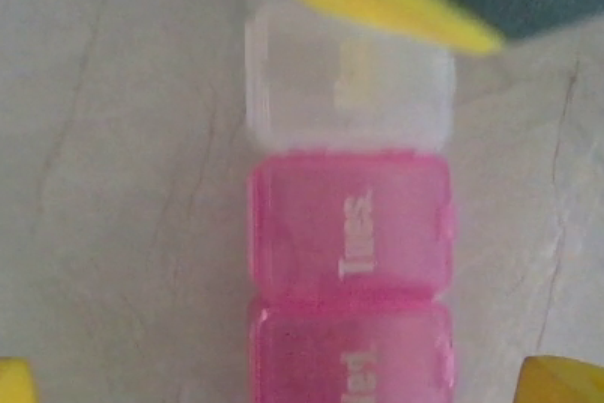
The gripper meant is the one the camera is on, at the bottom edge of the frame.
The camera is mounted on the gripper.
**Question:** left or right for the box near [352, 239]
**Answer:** Right

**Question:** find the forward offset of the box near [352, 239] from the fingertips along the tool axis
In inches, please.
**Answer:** ~1.1 in

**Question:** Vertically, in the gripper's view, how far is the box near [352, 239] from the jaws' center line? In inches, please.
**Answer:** 0.4 in up

